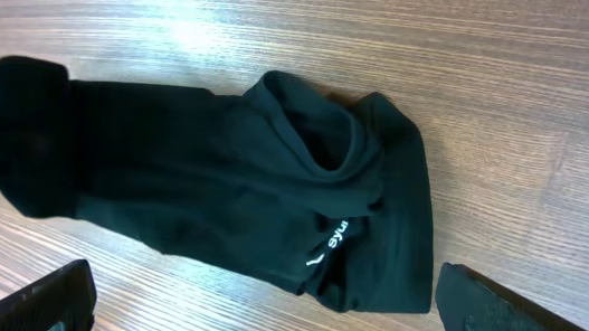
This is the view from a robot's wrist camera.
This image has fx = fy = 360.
Input: What is the depth gap between the gripper fingertips and the black cloth @ x=266, y=181, along the approach direction only?
(a) 32 centimetres (b) 21 centimetres
Output: b
